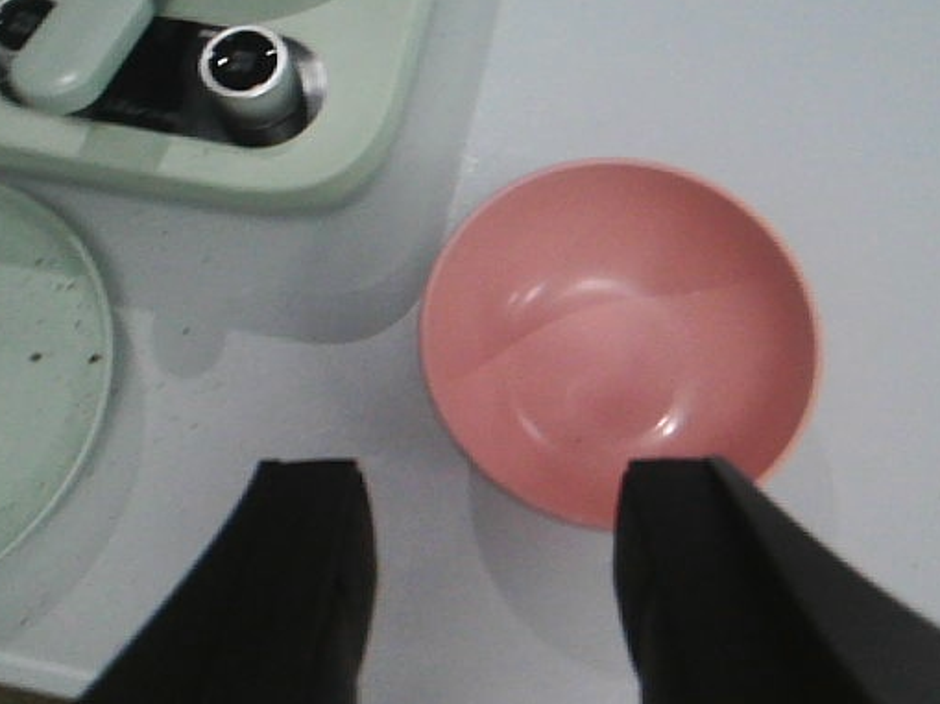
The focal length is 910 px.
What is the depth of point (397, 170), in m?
0.41
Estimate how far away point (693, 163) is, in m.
0.40
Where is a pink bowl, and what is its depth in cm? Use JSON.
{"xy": [615, 315], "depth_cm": 35.6}
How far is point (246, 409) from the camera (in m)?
0.37
